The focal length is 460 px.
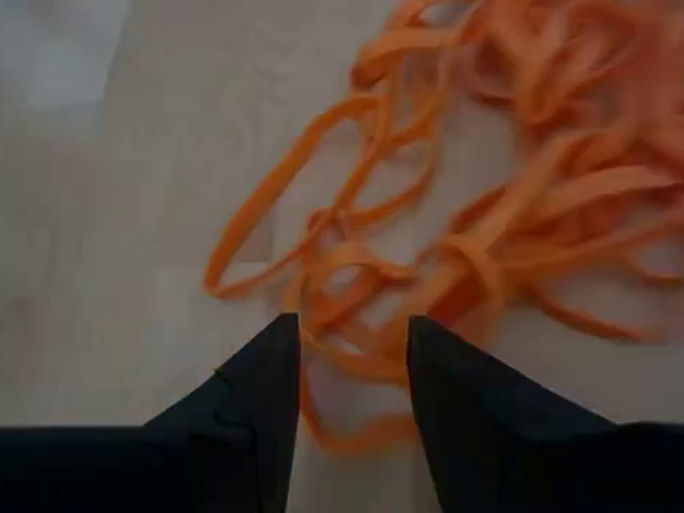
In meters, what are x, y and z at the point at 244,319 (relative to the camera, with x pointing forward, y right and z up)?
(0.137, -0.029, -0.019)

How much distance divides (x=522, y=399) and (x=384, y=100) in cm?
11.0

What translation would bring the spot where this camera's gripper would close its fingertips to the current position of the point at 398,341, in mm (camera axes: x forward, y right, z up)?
(10, 12, -3)

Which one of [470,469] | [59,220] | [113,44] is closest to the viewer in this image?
[470,469]

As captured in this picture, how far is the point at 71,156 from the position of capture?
0.590ft

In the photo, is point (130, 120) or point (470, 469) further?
point (130, 120)

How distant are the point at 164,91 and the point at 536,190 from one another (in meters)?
0.14

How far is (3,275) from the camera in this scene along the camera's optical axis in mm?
164

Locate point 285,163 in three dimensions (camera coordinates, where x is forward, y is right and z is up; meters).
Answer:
(0.152, -0.019, 0.031)

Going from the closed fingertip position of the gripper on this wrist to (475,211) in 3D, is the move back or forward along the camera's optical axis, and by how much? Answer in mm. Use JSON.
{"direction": "forward", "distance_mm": 20}

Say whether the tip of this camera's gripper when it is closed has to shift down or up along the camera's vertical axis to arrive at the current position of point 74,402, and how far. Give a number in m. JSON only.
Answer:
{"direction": "down", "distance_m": 0.027}

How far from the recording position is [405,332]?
0.12 metres

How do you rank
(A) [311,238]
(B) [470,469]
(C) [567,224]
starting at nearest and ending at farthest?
(B) [470,469] < (C) [567,224] < (A) [311,238]

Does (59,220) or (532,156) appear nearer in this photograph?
(532,156)

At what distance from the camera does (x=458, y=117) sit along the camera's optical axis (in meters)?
0.14

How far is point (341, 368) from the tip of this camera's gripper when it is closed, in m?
0.02

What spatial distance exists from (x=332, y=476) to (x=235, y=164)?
0.10 metres

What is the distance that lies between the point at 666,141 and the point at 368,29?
101mm

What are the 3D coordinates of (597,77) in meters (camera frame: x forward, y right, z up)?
(0.136, 0.072, 0.050)

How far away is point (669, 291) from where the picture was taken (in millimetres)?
116

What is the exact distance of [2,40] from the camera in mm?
223

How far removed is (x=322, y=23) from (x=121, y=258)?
0.12 m

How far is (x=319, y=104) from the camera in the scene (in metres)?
0.16

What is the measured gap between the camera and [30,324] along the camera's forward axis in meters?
0.15

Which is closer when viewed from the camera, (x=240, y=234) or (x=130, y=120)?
(x=240, y=234)

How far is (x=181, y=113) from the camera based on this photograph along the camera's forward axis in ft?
0.57

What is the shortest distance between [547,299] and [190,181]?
0.12 meters
